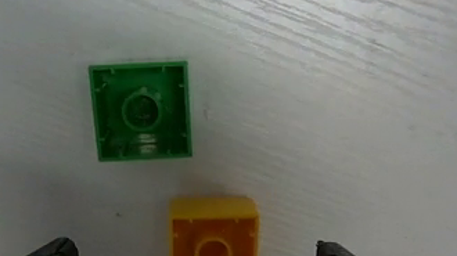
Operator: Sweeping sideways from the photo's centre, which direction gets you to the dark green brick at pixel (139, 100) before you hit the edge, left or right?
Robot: Left.
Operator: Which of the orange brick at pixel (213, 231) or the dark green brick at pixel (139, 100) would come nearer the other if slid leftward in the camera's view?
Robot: The orange brick.
